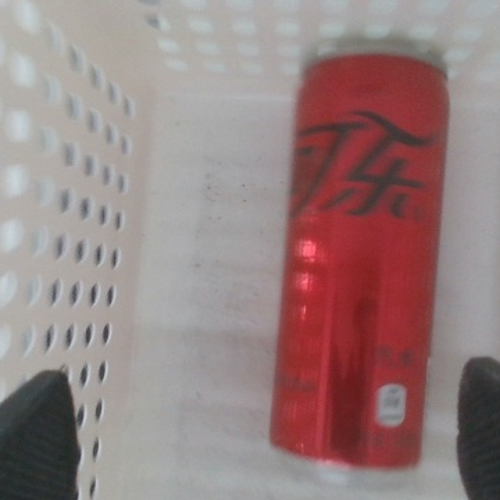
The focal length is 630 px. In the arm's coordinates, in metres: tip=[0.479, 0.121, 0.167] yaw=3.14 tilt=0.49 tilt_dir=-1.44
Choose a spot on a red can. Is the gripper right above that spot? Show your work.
Red can: pixel (374, 102)
Where the gripper would land: (285, 364)
Offset right in the image ≈ 0.035 m
Offset up in the image ≈ 0.088 m
Image right, in the arm's axes = (cos(yaw), sin(yaw)) = (cos(3.14), sin(3.14)) = (-1.000, 0.002)
Image up, in the arm's axes = (-sin(yaw), cos(yaw)) = (-0.002, -1.000)
Move = offset right * image right + offset up * image up = 0.035 * (-1.000, 0.002) + 0.088 * (-0.002, -1.000) = (-0.035, -0.088) m
Goal = tip + move = (0.479, 0.121) + (-0.035, -0.088) = (0.444, 0.033) m
Distance to move = sqrt((-0.035)^2 + (-0.088)^2) = 0.095 m
Lined up (within 0.02 m)? 0.095 >= 0.02, so no
